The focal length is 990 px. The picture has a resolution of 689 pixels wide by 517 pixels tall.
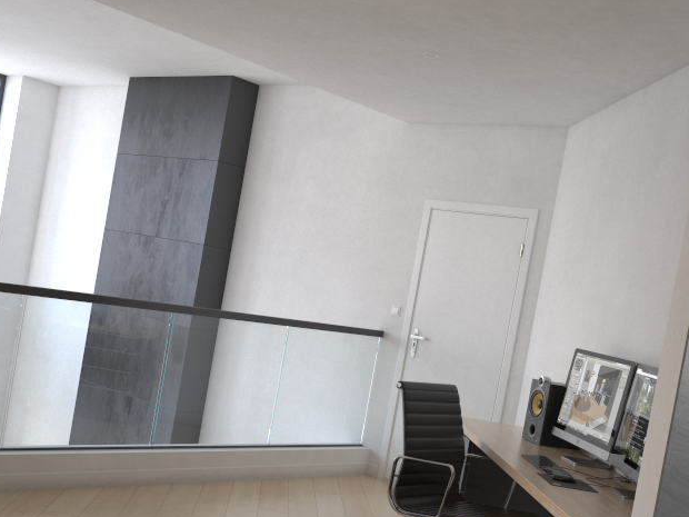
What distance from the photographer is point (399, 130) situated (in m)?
7.68

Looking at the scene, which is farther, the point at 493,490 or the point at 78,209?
the point at 78,209

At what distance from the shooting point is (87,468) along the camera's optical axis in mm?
5565

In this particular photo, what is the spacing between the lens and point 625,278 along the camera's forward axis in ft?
16.5

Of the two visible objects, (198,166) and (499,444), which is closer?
(499,444)

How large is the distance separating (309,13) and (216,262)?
398 centimetres

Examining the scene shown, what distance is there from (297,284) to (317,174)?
3.03 ft

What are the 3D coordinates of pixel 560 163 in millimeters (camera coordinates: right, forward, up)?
(1459, 6705, 635)

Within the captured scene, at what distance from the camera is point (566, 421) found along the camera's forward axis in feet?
16.1

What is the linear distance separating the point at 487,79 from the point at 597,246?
1.14m

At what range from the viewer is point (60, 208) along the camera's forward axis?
10673 millimetres

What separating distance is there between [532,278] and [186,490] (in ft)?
8.87

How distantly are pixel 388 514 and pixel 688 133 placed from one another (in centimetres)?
305

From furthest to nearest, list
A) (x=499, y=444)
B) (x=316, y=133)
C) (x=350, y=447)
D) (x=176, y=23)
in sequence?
(x=316, y=133), (x=350, y=447), (x=176, y=23), (x=499, y=444)

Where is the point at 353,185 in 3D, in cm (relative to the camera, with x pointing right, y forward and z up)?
(8, 792, 58)

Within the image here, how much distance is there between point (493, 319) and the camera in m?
6.88

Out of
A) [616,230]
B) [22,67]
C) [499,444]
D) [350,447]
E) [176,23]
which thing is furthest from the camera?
[22,67]

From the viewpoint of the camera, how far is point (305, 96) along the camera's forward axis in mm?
8414

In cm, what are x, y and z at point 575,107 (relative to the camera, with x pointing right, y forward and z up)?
(140, 605, 91)

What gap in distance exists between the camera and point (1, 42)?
8.97m

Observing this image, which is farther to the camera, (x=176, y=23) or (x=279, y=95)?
(x=279, y=95)

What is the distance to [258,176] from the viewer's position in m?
8.67

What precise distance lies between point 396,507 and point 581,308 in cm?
180
